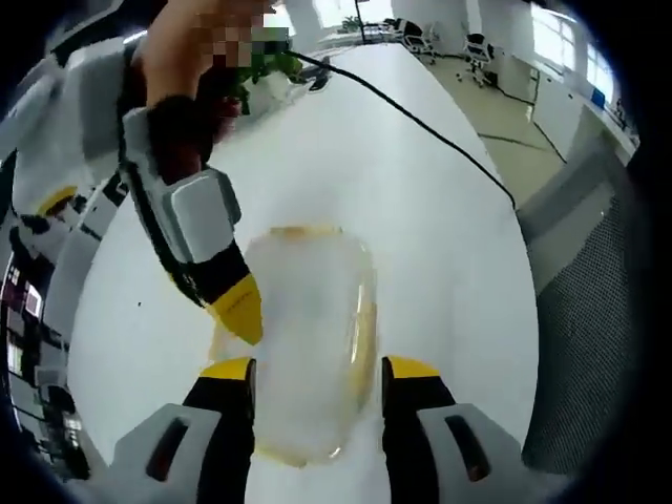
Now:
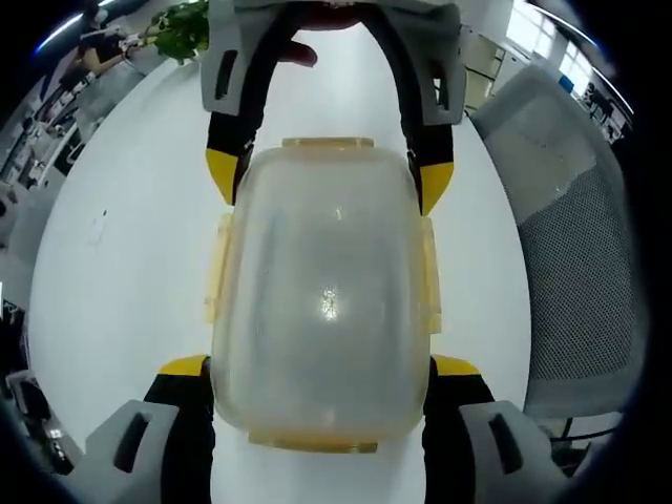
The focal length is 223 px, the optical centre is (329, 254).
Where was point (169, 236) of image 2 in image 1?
[203, 362]
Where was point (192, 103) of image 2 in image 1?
hidden
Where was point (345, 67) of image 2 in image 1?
[378, 147]
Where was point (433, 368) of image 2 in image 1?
on the gripper
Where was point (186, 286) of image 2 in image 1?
hidden
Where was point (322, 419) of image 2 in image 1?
out of view
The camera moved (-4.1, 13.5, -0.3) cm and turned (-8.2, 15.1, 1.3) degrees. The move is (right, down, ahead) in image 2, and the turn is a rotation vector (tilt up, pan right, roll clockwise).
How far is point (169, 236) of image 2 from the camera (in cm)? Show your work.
Match in image 1: (203, 362)
Lens distortion: too large to triangulate
Depth ≈ 20.2 cm
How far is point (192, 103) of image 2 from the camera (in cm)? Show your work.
Match in image 1: hidden, so can't triangulate
Depth ≈ 31.5 cm
